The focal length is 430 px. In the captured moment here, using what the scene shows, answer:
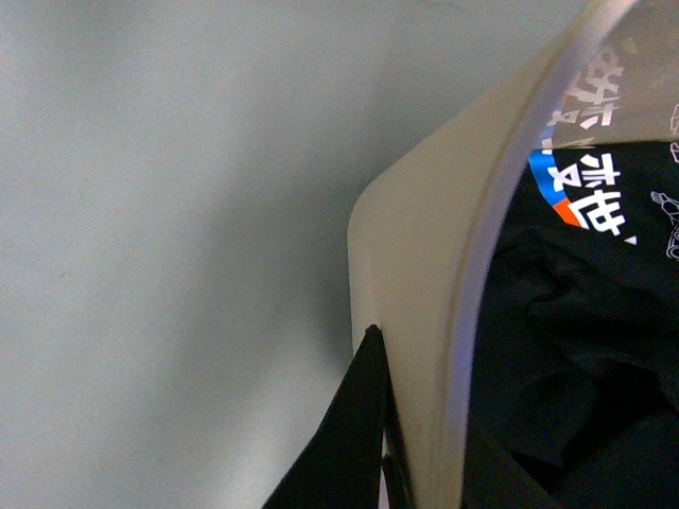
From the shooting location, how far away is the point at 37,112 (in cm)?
33.3

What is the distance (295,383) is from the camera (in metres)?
0.343

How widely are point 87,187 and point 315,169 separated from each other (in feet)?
0.599

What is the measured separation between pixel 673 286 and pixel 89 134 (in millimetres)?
425

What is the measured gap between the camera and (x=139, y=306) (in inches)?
13.27

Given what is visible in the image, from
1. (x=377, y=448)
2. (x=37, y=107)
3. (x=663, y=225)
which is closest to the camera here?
(x=377, y=448)

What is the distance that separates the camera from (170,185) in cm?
33.9

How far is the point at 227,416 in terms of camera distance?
34.0 centimetres

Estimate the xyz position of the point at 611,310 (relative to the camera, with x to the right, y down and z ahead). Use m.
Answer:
(0.169, 0.031, 0.260)

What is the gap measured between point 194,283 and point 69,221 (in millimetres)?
111

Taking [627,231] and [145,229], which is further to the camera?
[145,229]

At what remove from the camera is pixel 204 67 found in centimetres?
34.0

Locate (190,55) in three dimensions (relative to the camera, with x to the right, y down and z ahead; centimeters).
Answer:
(-12.0, -16.6, 33.9)

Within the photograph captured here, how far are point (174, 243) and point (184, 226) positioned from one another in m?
0.016

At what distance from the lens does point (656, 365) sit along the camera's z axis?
25.4 cm

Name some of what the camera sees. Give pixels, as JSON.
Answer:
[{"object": "hamper wall", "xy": [424, 265]}]

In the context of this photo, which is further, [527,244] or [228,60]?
[228,60]

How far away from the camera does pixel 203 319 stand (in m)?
0.339
